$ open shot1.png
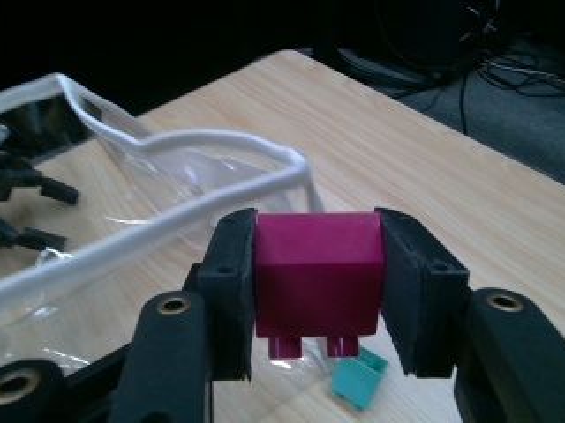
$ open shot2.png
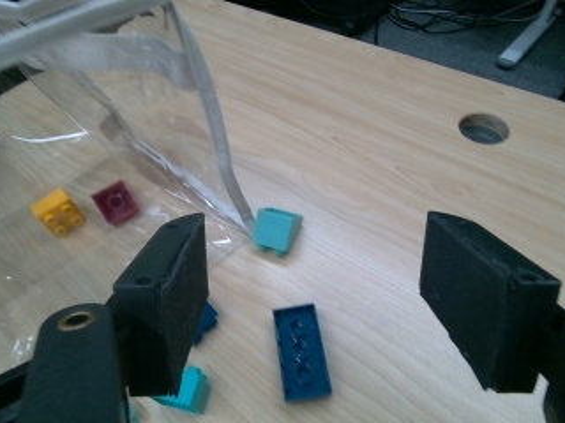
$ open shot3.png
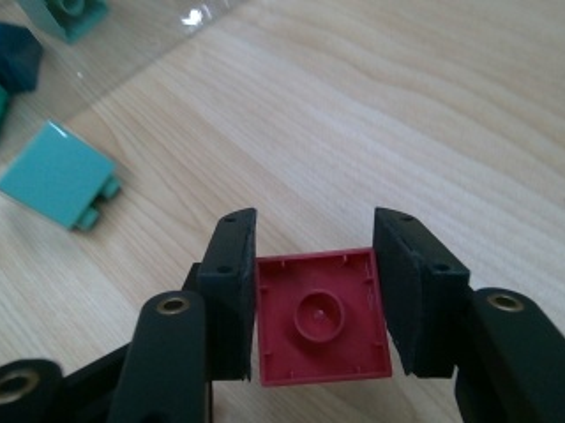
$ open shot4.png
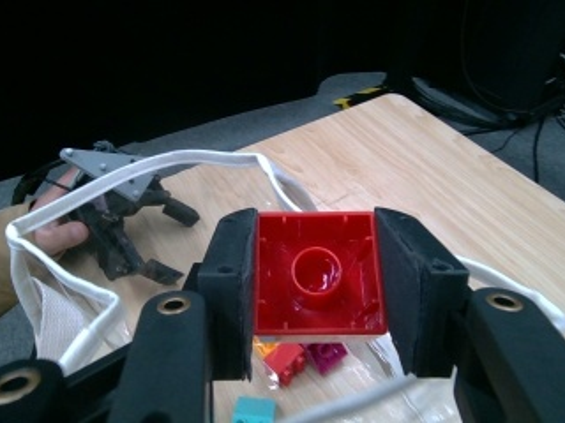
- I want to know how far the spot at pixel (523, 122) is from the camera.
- The camera is separated from the spot at pixel (523, 122) by 160.1 cm.
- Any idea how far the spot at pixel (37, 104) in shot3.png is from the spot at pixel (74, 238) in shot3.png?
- The Euclidean distance from the spot at pixel (37, 104) in shot3.png to the spot at pixel (74, 238) in shot3.png measures 8.1 cm.
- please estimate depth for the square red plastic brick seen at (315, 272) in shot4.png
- The depth at the square red plastic brick seen at (315, 272) in shot4.png is 10.7 cm.
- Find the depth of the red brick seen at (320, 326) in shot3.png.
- Along the camera's viewing axis, the red brick seen at (320, 326) in shot3.png is 8.8 cm out.
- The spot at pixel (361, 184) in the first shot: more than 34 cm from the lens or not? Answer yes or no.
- Yes.
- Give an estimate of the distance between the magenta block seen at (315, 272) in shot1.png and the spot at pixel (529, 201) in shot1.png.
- Measured in 3D, the distance from the magenta block seen at (315, 272) in shot1.png to the spot at pixel (529, 201) in shot1.png is 40.6 cm.
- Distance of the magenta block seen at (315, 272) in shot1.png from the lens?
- The magenta block seen at (315, 272) in shot1.png lies at roughly 8.5 cm from the camera.
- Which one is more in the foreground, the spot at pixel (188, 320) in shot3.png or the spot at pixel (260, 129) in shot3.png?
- Of the spot at pixel (188, 320) in shot3.png and the spot at pixel (260, 129) in shot3.png, the shallower in depth is the spot at pixel (188, 320) in shot3.png.
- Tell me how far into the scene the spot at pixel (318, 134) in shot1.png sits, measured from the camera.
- The spot at pixel (318, 134) in shot1.png has a depth from the camera of 49.8 cm.
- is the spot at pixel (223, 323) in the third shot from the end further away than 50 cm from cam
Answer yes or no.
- No.
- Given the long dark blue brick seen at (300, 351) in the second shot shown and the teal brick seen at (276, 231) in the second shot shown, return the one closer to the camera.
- Looking at the long dark blue brick seen at (300, 351) in the second shot shown and the teal brick seen at (276, 231) in the second shot shown, the camera sits closer to the long dark blue brick.
